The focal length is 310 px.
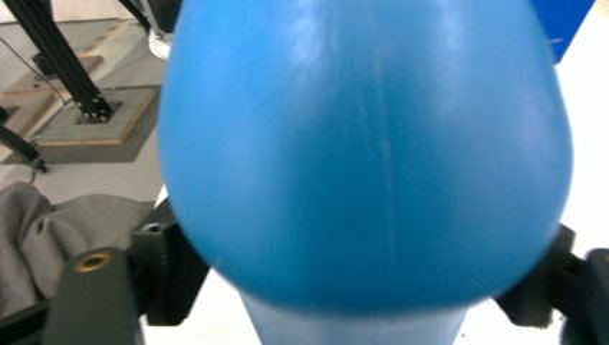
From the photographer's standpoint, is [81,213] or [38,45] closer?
[81,213]

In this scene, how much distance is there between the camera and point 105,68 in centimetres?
198.4

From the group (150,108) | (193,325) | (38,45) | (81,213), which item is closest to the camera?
(193,325)

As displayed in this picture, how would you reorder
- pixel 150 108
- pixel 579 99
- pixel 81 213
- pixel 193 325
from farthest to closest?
1. pixel 150 108
2. pixel 81 213
3. pixel 579 99
4. pixel 193 325

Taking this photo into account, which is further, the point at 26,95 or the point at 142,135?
the point at 26,95

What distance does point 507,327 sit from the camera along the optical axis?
16.3 centimetres

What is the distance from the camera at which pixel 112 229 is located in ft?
1.07

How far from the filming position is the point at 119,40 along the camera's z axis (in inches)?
89.91

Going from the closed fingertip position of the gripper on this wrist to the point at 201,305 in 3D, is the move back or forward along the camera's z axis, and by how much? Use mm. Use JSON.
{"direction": "forward", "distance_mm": 73}

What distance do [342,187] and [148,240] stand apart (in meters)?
0.05

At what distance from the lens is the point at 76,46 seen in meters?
2.29

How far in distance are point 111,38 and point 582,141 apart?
2864 millimetres

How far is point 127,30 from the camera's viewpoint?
2.43m

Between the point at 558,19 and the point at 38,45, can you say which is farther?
the point at 38,45

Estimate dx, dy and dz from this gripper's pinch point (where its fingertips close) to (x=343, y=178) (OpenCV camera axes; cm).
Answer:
(-0.4, -0.6, -7.1)

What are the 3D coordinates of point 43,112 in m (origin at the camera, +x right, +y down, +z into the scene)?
(-1.409, -0.321, 1.677)

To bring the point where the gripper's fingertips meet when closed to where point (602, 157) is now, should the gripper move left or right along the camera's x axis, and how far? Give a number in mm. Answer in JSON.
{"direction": "right", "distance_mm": 220}

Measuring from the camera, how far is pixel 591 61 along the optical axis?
1.093 ft

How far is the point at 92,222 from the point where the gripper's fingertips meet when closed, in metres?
0.32

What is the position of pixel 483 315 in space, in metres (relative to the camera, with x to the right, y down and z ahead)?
(0.097, 0.077, 0.167)

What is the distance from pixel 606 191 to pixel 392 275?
260 millimetres

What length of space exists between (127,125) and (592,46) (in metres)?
1.62

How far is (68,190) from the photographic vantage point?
1.25 metres

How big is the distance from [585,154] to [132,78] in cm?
210.9

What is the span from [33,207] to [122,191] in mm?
957

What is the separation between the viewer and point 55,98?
1.75 metres

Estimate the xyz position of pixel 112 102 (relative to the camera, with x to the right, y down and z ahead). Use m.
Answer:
(-1.001, -0.363, 1.625)
